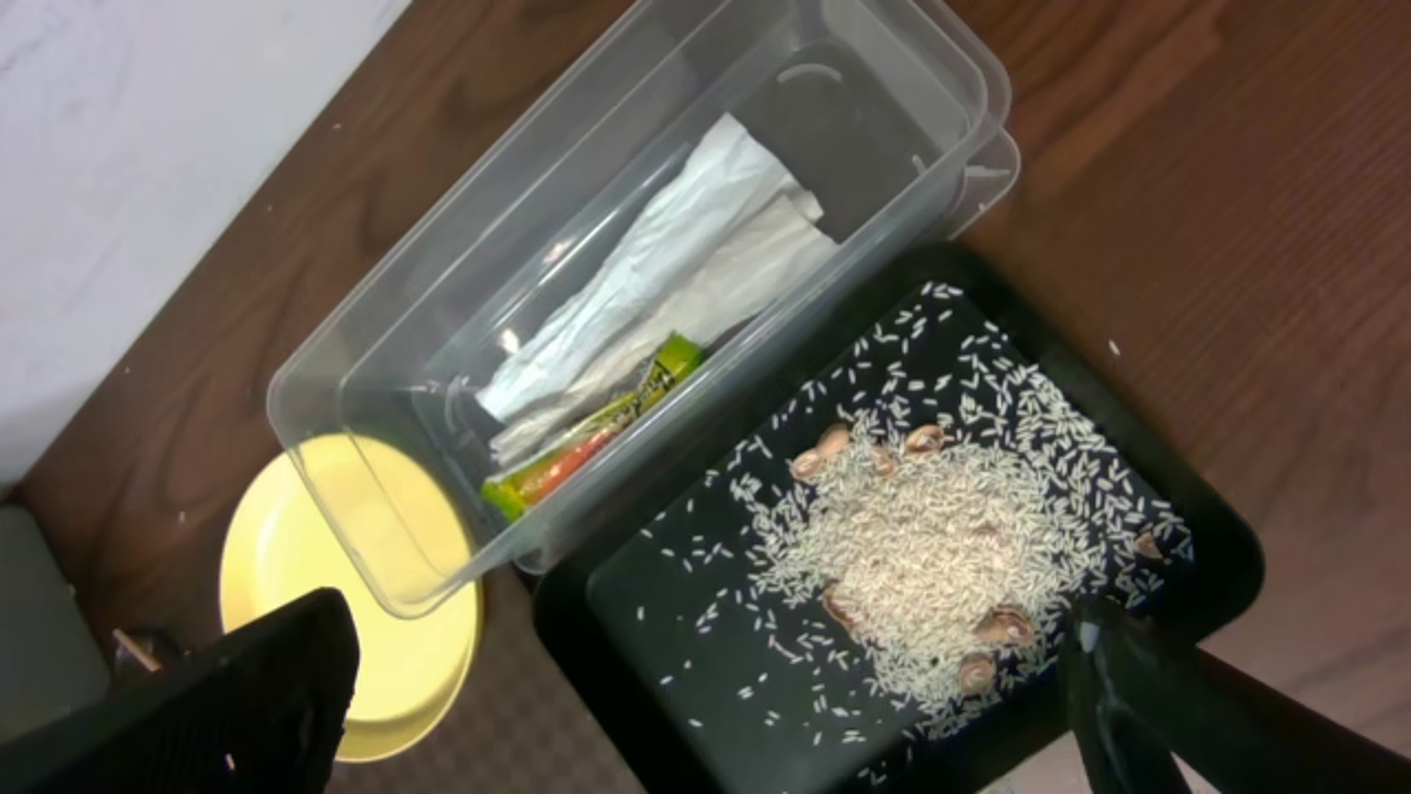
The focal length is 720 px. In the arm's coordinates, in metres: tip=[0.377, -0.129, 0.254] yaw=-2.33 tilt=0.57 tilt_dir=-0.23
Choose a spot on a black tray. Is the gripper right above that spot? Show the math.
Black tray: pixel (737, 753)
Going straight down, the gripper lands at: (869, 499)
Error right in the image: about -0.066 m
Error up in the image: about -0.128 m
Image right, in the arm's axes = (cos(yaw), sin(yaw)) = (cos(-2.33), sin(-2.33)) = (-0.688, -0.725)
Image up, in the arm's axes = (-sin(yaw), cos(yaw)) = (0.725, -0.688)
Move = error right * image right + error up * image up = -0.066 * (-0.688, -0.725) + (-0.128) * (0.725, -0.688) = (-0.047, 0.136) m
Target = tip + move = (0.377, -0.129) + (-0.047, 0.136) = (0.330, 0.007) m
Length of the move = sqrt((-0.047)^2 + 0.136^2) = 0.144 m
Lined up (within 0.02 m)? 0.144 >= 0.02, so no
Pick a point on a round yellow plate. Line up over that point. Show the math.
Round yellow plate: pixel (287, 561)
Going straight down, the gripper lands at: (869, 499)
Error right in the image: about -0.355 m
Error up in the image: about -0.050 m
Image right, in the arm's axes = (cos(yaw), sin(yaw)) = (cos(-2.33), sin(-2.33)) = (-0.688, -0.725)
Image up, in the arm's axes = (-sin(yaw), cos(yaw)) = (0.725, -0.688)
Move = error right * image right + error up * image up = -0.355 * (-0.688, -0.725) + (-0.050) * (0.725, -0.688) = (0.208, 0.292) m
Target = tip + move = (0.377, -0.129) + (0.208, 0.292) = (0.585, 0.163) m
Length of the move = sqrt(0.208^2 + 0.292^2) = 0.359 m
Lined up to begin with (within 0.02 m)? 0.359 >= 0.02, so no
